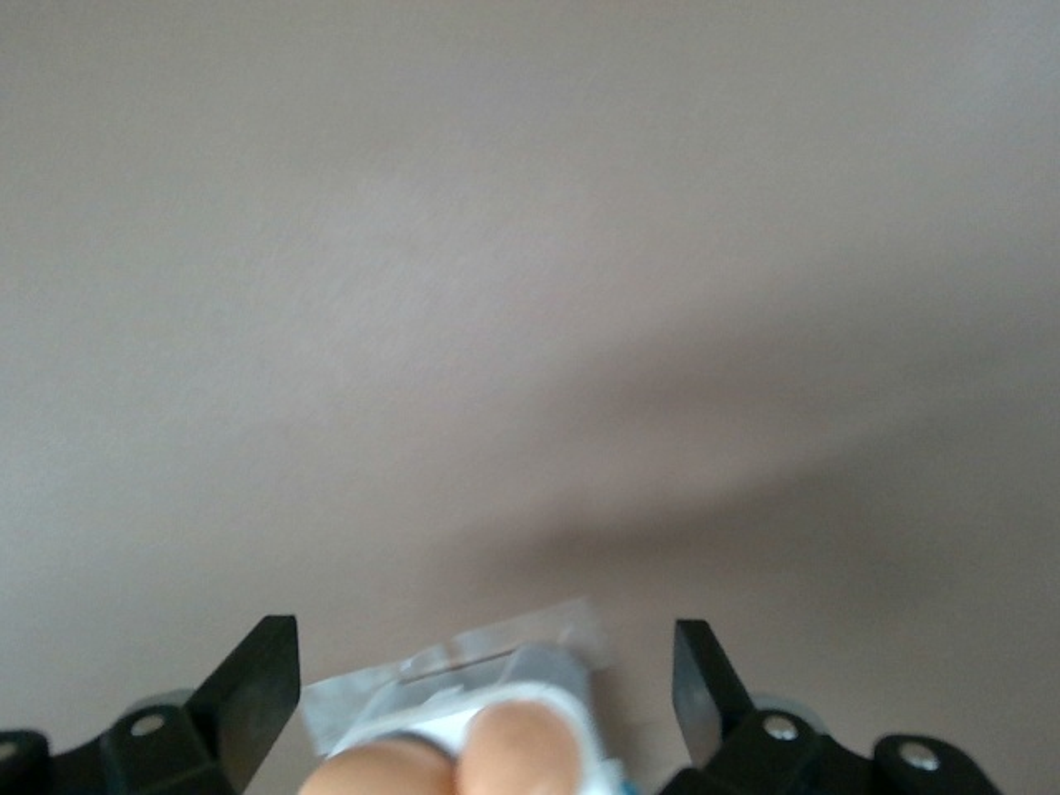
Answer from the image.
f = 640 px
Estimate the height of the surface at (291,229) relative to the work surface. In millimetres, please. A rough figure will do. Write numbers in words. zero millimetres
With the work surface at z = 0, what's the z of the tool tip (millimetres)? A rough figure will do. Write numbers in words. eighty-six millimetres
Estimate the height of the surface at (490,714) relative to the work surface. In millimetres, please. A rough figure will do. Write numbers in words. thirty-six millimetres
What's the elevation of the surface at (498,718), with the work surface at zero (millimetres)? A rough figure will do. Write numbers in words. thirty-eight millimetres
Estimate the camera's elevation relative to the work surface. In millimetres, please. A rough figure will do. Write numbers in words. two hundred thirty-nine millimetres
